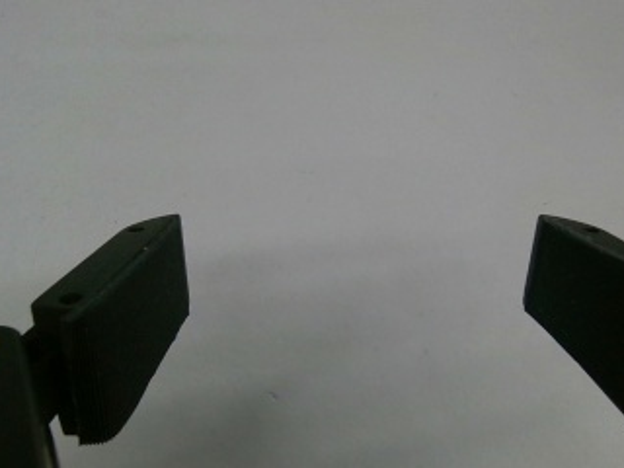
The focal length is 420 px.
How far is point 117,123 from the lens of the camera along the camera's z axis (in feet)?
0.585

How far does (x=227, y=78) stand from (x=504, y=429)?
185 millimetres

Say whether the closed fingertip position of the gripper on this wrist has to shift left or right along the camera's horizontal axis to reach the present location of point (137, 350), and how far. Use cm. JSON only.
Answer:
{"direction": "left", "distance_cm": 4.6}

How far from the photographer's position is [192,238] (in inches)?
6.05

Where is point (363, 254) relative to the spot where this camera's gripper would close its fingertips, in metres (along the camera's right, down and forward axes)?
(0.005, 0.006, 0.049)

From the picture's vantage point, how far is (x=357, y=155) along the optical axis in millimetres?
188

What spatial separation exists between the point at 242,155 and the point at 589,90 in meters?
0.213

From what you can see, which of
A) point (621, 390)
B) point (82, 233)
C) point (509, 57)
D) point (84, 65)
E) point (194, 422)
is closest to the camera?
point (621, 390)

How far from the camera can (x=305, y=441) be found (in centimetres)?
12.2

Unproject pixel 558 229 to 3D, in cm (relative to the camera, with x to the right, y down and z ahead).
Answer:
(5.4, -0.1, 9.0)

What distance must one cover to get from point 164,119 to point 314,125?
0.065 metres

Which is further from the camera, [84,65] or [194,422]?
[84,65]

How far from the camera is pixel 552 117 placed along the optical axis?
0.224 m

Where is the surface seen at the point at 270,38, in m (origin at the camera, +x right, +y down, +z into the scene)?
(-0.022, -0.104, 0.226)

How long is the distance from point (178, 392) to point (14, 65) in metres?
0.164

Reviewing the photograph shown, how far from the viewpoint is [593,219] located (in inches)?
7.38

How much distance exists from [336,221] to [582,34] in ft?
0.822

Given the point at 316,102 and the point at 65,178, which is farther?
the point at 316,102

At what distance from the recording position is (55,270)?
0.140m

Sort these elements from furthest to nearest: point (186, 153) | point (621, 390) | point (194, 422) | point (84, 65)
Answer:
1. point (84, 65)
2. point (186, 153)
3. point (194, 422)
4. point (621, 390)

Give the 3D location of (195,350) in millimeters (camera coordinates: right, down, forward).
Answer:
(-36, 36, 132)

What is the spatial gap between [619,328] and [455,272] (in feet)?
0.281

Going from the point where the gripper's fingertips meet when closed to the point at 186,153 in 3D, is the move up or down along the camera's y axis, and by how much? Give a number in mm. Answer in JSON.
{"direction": "up", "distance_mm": 35}

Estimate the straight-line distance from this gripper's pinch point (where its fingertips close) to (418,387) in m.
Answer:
0.056

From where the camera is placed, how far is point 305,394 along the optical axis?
129mm

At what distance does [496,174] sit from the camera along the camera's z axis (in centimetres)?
19.4

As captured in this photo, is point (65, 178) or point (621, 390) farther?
point (65, 178)
